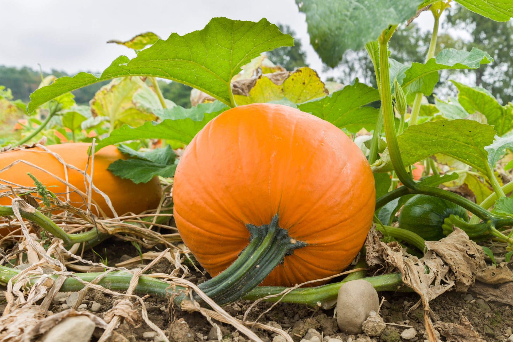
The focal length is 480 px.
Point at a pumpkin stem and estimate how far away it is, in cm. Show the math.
Pixel: (252, 262)
Opposite edges: (198, 300), (286, 230)
Size in the image = sqrt((286 - 198)^2 + (300 - 230)^2) = 112 px
True size: about 13.4 cm
Depth = focal length * true size / size in the image = 480 * 13.4 / 112 = 57.4 cm
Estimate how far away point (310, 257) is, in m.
0.633
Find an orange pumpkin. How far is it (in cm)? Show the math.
Pixel: (273, 184)
Opposite edges: (176, 174), (373, 208)
Size in the image = sqrt((373 - 176)^2 + (208 - 174)^2) = 200 px
True size: about 25.9 cm
Depth = focal length * true size / size in the image = 480 * 25.9 / 200 = 62.2 cm
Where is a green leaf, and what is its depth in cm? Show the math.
Pixel: (186, 58)
Opposite edges: (30, 95), (288, 36)
Size in the image = sqrt((288 - 30)^2 + (95 - 36)^2) = 265 px
True size: about 38.0 cm
Depth = focal length * true size / size in the image = 480 * 38.0 / 265 = 68.8 cm
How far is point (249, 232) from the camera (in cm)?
61.1
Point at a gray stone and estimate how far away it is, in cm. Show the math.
Pixel: (355, 305)
Opposite edges: (346, 332), (364, 280)
Size in the image = sqrt((364 - 346)^2 + (332 - 280)^2) = 55 px
True size: about 6.6 cm
Depth = focal length * true size / size in the image = 480 * 6.6 / 55 = 57.6 cm
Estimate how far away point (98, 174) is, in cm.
94.8
